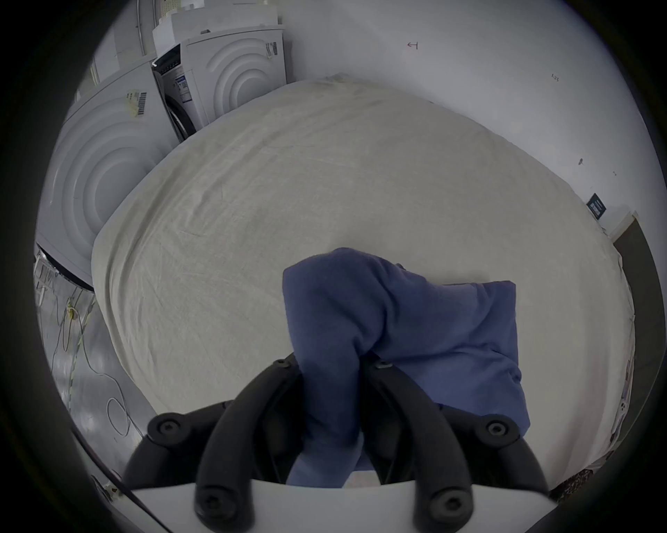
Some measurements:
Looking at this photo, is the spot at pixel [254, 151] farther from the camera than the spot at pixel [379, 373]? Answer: Yes
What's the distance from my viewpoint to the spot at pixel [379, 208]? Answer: 23.2 cm
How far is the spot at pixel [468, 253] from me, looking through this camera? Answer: 20.7 cm
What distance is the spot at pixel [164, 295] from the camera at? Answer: 18.1 cm
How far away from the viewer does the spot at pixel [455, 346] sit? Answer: 14.1 cm
